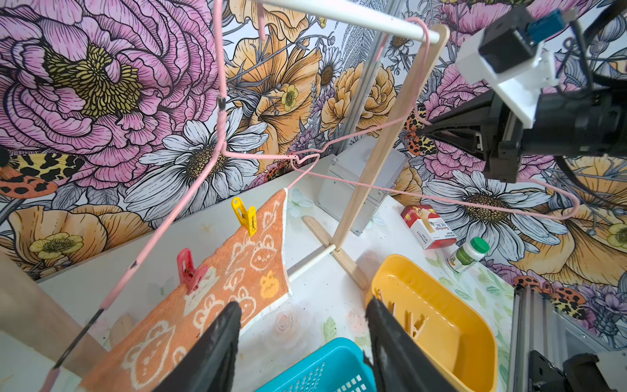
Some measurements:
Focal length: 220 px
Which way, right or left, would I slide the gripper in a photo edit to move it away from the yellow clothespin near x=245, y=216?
Right

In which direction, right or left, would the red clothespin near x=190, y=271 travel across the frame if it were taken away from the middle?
Left

